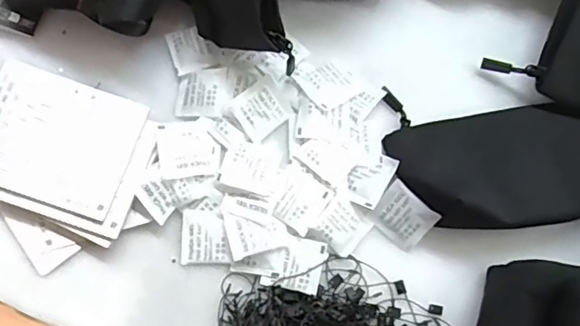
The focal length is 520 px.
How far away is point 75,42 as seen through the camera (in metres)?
0.427

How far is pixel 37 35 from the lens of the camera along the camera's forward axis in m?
0.422

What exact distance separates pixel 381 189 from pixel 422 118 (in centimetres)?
7.4

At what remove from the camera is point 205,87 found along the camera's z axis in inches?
16.11

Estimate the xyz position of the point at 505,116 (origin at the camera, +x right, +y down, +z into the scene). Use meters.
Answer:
(0.174, -0.038, 0.421)

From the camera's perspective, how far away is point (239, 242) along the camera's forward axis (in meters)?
0.382

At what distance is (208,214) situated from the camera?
39.5 cm

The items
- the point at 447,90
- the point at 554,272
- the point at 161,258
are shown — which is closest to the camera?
the point at 554,272

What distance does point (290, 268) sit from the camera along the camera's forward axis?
386mm

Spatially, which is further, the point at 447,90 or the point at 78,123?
the point at 447,90

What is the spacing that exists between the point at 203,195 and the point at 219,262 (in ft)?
0.170

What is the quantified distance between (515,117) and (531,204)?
0.077m

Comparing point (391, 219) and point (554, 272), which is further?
point (391, 219)

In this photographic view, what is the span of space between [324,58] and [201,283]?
206 mm

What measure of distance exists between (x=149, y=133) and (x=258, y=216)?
103mm

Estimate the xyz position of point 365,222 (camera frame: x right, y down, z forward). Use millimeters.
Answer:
(59, 46, 402)

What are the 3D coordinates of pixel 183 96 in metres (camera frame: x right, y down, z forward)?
(-0.085, -0.053, 0.418)

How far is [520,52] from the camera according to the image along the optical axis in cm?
44.1

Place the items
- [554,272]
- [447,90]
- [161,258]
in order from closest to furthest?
[554,272]
[161,258]
[447,90]

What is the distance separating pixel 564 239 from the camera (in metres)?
0.410

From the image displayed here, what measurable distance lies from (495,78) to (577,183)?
4.27 inches

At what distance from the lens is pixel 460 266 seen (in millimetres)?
404

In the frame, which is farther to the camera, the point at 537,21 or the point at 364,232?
the point at 537,21
